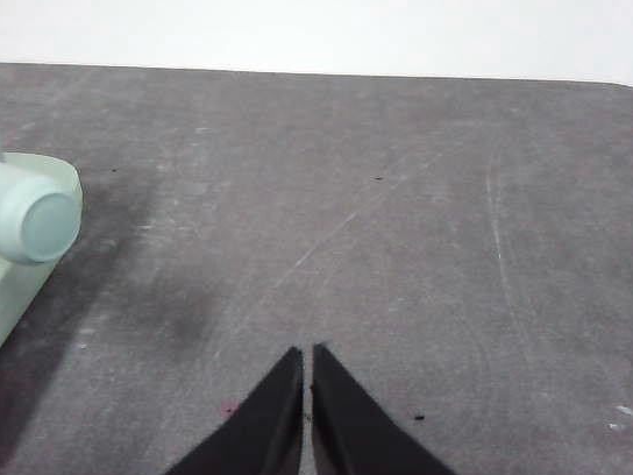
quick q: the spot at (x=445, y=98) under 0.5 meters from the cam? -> no
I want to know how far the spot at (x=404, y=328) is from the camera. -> 0.30 meters
